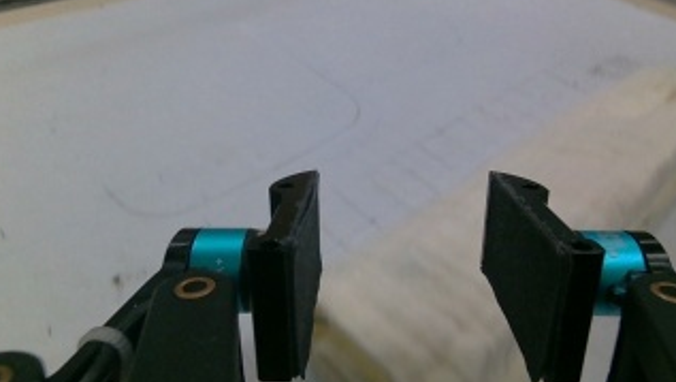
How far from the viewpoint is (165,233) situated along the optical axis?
0.661ft

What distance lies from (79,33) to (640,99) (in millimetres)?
371

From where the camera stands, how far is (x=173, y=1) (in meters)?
0.373

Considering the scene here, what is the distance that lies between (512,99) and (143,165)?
0.753ft

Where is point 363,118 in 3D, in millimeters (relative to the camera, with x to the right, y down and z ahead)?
(15, -43, 273)

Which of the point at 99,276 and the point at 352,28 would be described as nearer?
the point at 99,276

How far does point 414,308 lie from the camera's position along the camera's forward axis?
0.149m

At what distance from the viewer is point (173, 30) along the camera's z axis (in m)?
0.335

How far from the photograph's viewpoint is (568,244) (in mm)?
71

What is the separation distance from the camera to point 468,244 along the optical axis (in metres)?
0.179

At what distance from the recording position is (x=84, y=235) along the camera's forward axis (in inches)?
7.82

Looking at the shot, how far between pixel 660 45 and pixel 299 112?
0.329 metres

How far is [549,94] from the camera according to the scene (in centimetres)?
31.2

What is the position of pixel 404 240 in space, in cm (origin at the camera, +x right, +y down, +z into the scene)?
(2.6, 1.9, 18.1)

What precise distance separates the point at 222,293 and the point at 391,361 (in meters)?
0.086

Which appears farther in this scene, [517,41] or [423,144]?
[517,41]

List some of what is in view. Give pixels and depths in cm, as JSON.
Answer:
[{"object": "cloth", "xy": [555, 158], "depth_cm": 23.2}]

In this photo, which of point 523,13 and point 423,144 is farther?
point 523,13
